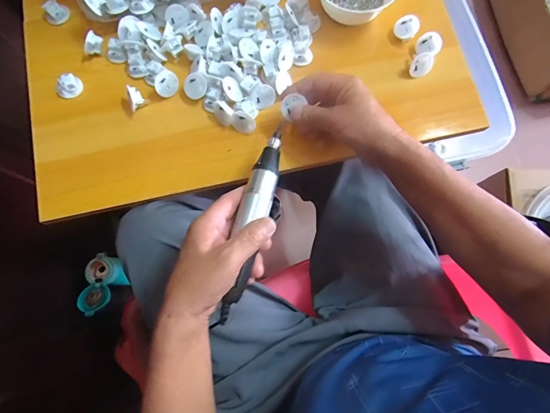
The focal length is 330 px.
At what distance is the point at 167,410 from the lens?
0.907 feet

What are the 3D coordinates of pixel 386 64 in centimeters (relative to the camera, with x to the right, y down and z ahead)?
(16.0, -20.1, 46.8)

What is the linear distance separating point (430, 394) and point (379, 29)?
47.3cm

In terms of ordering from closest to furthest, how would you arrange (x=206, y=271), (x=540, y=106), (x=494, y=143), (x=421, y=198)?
1. (x=206, y=271)
2. (x=421, y=198)
3. (x=494, y=143)
4. (x=540, y=106)

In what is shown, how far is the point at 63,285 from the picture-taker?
614 mm

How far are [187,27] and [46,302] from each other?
50.1 centimetres

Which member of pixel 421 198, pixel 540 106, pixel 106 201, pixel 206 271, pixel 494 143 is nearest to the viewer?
pixel 206 271

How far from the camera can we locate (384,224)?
0.487 m

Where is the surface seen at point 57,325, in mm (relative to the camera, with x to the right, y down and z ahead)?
(-377, 208, 573)

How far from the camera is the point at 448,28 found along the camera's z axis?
46.7 cm

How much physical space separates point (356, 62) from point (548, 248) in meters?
0.348

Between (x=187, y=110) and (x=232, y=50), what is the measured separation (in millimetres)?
100

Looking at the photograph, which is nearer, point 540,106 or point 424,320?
point 424,320

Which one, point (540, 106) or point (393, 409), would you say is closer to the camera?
point (393, 409)

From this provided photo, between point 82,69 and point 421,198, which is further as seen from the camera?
point 82,69

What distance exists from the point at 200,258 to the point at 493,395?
0.273 m

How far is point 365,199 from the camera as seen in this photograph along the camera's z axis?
49.4cm

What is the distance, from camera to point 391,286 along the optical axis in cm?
45.5

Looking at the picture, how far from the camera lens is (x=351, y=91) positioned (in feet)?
1.209

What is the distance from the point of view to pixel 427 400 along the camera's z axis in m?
0.283

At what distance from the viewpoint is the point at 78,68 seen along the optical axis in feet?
1.504

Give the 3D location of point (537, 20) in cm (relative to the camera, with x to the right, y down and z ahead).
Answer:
(69.4, -48.9, 86.1)

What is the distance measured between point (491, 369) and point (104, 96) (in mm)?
549
